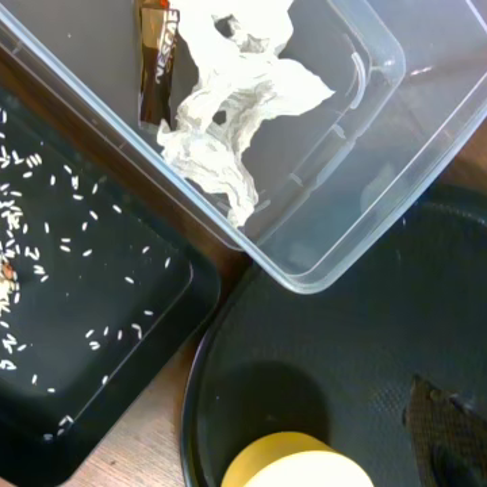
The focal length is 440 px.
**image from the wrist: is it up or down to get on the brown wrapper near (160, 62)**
up

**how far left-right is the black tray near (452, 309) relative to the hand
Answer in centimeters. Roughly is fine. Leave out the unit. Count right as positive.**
+22

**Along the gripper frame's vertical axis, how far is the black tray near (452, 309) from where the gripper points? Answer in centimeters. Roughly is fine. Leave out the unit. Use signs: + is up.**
-14

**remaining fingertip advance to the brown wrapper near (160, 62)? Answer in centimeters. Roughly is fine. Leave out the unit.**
20

